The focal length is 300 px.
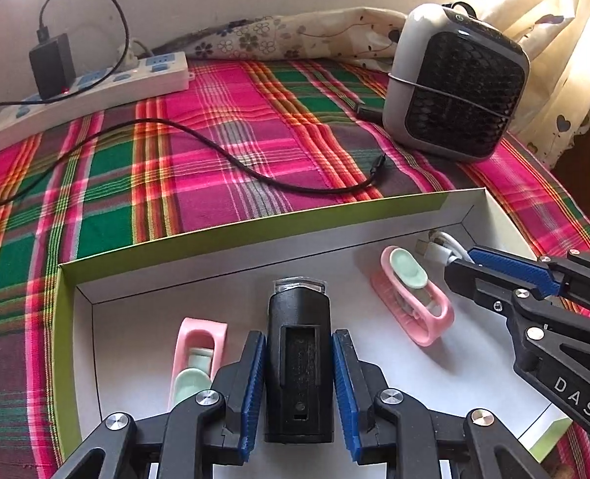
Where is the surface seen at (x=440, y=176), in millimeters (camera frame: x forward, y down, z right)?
(227, -54, 120)

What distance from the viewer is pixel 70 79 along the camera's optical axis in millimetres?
232

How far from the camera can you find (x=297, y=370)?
0.101 m

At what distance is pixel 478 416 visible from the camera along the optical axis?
61 millimetres

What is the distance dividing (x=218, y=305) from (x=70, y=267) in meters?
0.071

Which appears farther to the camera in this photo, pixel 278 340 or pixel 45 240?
pixel 45 240

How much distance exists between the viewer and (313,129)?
0.241m

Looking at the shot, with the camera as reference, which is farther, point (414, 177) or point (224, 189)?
point (414, 177)

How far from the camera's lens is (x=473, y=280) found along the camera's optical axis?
13.1 cm

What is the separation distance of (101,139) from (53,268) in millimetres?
132

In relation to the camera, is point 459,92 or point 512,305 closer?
point 512,305

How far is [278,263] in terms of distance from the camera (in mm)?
152

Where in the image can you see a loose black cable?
[234, 162]

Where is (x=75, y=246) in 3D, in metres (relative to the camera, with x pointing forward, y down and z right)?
(0.144, 0.001, -0.129)

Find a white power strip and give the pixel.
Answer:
(91, 96)

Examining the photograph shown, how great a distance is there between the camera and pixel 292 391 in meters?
0.097

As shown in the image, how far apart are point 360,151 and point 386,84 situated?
0.198 m

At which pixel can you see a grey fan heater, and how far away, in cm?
[455,81], 18.9 cm

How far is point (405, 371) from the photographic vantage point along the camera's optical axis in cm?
12.6

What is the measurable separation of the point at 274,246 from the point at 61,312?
3.93 inches
